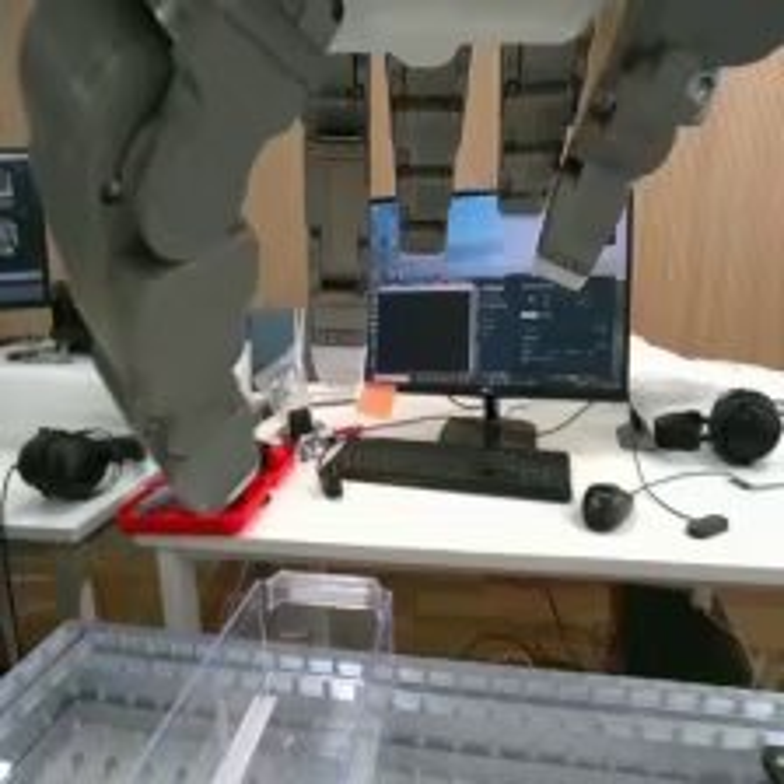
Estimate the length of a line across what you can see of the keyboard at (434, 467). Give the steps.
Actual size ≈ 41.6 cm
Edges: (337, 460), (567, 478)
Apparent size = √((567 - 337)² + (478 - 460)²) = 231 px
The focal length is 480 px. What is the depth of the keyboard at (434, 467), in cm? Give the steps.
Distance = focal length × actual size / apparent size = 480 × 41.6 / 231 = 86.4 cm
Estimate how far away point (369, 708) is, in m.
0.27
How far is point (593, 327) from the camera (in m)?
0.94
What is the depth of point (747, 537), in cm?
66.4
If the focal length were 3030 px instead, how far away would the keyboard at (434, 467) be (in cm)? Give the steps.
Distance = focal length × actual size / apparent size = 3030 × 41.6 / 231 = 545.7 cm
